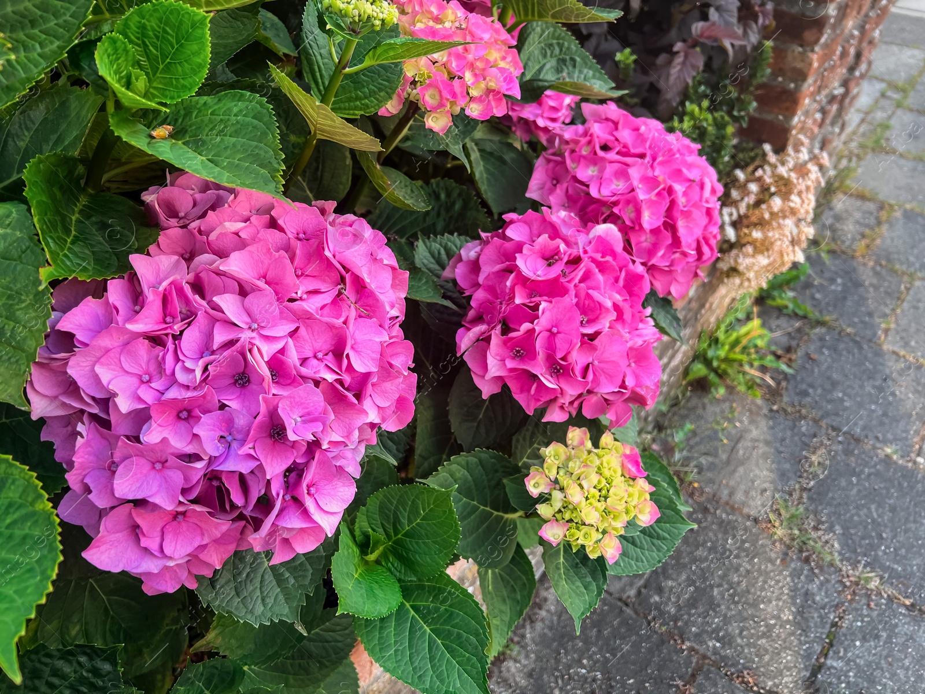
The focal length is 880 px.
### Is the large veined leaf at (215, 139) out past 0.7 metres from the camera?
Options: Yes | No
No

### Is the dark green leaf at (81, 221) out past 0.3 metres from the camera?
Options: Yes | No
Yes

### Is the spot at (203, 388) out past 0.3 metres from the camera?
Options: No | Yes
Yes

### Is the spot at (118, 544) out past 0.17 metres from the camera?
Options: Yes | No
Yes

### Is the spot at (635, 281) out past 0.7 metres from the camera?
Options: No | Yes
No

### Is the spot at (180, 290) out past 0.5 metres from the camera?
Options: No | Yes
No

